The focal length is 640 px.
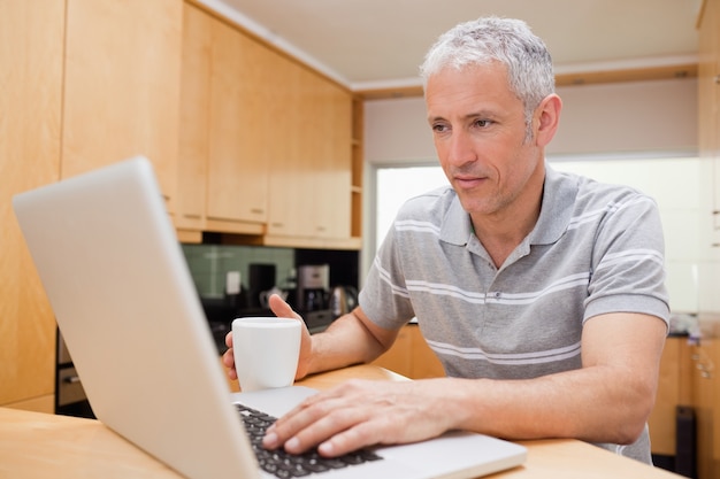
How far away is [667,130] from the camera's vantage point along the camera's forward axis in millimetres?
4336

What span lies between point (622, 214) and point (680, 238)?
3634 mm

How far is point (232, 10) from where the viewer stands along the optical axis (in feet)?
11.3

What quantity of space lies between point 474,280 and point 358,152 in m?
3.95

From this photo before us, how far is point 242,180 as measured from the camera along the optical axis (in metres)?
3.49

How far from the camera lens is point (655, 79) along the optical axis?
4363mm

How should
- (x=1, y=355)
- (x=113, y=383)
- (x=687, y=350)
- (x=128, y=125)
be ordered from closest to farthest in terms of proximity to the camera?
1. (x=113, y=383)
2. (x=1, y=355)
3. (x=128, y=125)
4. (x=687, y=350)

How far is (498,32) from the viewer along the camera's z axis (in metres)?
1.15

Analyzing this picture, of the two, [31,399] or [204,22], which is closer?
[31,399]

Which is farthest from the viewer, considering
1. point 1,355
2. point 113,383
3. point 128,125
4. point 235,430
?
point 128,125

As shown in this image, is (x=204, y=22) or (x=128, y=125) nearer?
(x=128, y=125)

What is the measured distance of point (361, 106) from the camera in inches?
203

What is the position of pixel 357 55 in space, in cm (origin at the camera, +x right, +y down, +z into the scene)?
(-2, -120, 420)

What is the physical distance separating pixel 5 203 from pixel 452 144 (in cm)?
139

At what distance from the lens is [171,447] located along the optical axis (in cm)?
58

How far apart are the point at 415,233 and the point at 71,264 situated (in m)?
0.88

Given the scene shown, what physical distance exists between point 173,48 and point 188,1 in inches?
25.9

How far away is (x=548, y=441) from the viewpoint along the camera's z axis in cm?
73

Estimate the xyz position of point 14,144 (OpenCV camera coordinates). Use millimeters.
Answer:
(-1023, -282, 1897)

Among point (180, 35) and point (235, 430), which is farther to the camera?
point (180, 35)

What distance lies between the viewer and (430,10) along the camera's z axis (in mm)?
3418

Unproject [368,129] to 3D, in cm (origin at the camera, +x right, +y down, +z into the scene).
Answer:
(7, -89, 514)

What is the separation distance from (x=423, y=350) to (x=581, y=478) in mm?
4023
